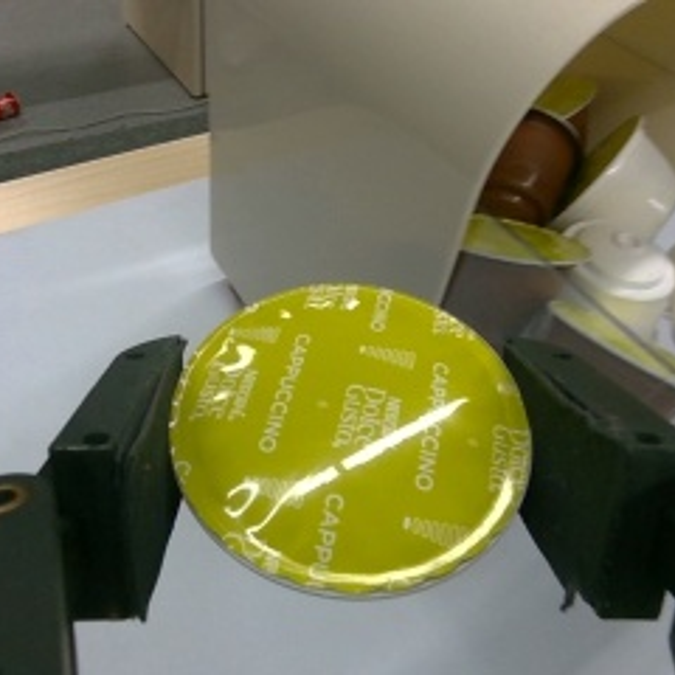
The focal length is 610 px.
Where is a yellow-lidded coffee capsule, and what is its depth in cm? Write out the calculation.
Pixel: (352, 442)
Endpoints: (172, 440), (530, 440)
Apparent size = 530 - 172 = 358 px
Physical size ≈ 4.7 cm
Distance from the camera = focal length × physical size / apparent size = 610 × 4.7 / 358 = 8.0 cm
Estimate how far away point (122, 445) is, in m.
0.067
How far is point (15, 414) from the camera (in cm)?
28.7
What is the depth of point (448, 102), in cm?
15.1
